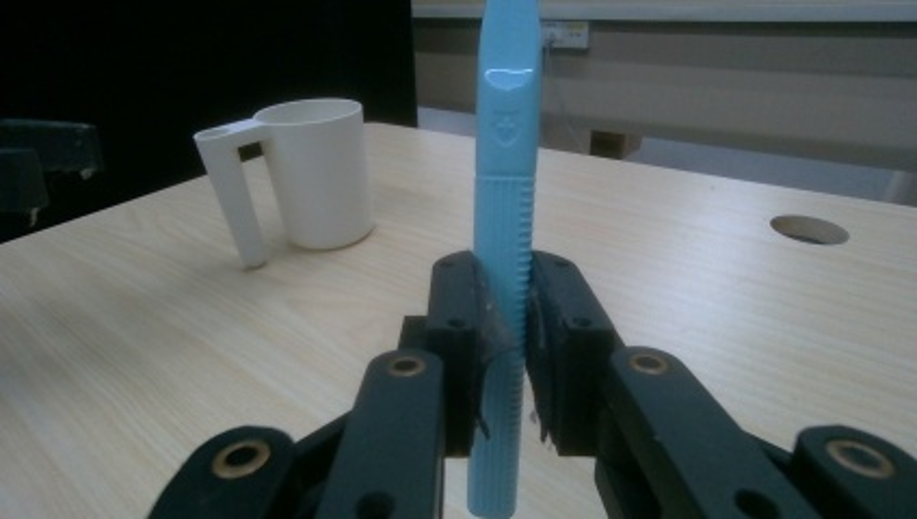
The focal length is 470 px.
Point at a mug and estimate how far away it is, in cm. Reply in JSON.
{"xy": [308, 132], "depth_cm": 30.8}
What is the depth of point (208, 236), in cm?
38.8
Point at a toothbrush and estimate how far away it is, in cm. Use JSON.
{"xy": [511, 29], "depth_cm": 7.7}
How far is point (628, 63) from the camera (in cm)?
154.3
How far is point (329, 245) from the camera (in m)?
0.357
